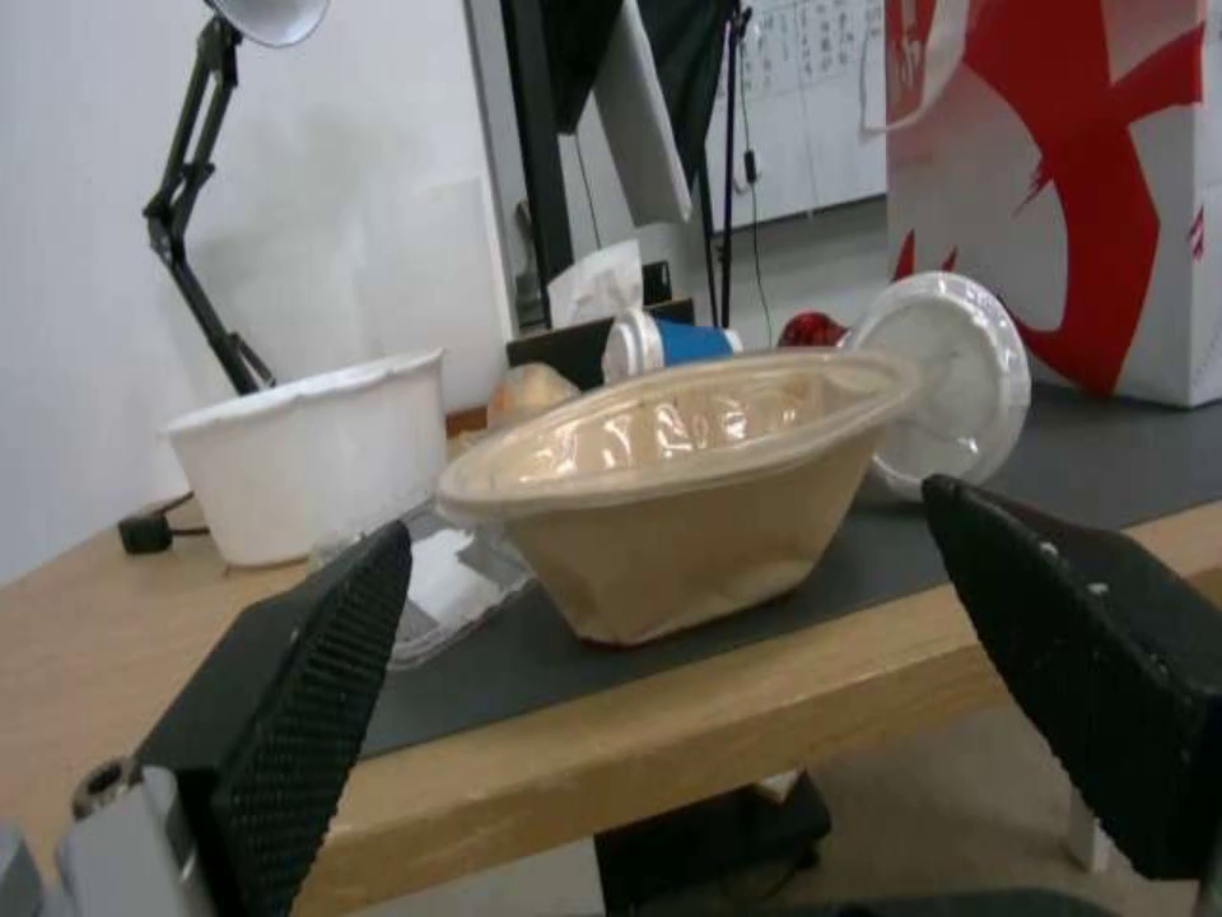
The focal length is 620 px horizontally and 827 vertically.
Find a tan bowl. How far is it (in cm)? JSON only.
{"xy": [675, 511], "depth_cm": 21.3}
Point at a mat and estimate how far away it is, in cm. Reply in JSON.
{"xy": [535, 648], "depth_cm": 26.8}
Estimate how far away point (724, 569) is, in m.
0.24
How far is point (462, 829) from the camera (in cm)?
19.7
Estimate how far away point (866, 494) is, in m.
0.33
